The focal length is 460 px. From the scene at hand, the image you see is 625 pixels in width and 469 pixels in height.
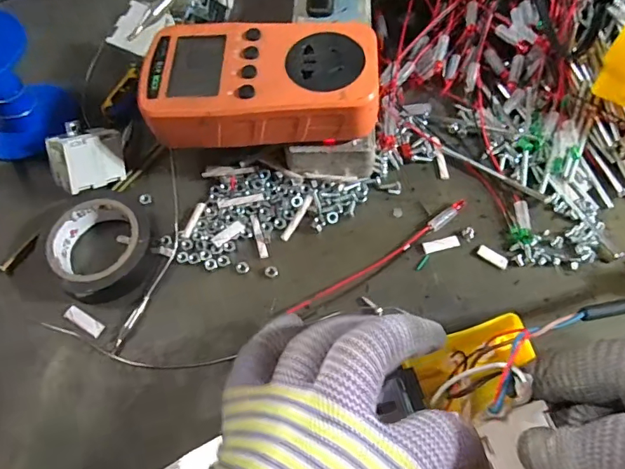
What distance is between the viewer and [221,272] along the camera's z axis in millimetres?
265

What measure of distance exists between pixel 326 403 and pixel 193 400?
10.3 centimetres

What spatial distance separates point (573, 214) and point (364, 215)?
0.412 ft

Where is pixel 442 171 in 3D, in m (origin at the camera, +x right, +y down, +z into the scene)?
(0.083, -0.040, 0.291)

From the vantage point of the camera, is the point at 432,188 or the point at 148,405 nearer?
the point at 148,405

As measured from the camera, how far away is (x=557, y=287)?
0.26 metres

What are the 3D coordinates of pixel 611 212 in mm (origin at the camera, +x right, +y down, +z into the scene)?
(181, -13, 276)

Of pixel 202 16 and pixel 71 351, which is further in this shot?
pixel 202 16

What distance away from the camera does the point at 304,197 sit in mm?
279

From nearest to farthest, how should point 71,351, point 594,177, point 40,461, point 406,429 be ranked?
point 406,429 → point 40,461 → point 71,351 → point 594,177

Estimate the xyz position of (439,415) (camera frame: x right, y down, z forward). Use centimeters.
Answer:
(4.7, 6.8, 17.1)

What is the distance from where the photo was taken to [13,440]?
9.01 inches

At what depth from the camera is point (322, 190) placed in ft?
0.92

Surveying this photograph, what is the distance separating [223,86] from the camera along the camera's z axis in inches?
9.54

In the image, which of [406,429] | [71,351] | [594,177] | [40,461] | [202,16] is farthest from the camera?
[202,16]

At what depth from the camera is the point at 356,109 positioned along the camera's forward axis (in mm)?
235

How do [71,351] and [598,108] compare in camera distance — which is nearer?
[71,351]

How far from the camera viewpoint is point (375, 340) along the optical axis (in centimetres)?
17.2

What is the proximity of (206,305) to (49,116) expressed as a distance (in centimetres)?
18.1

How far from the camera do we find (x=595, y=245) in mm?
265

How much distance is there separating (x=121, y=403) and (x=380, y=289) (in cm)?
15.0

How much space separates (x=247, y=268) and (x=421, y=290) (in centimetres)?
10.0

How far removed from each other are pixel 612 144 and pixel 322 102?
19.6 centimetres
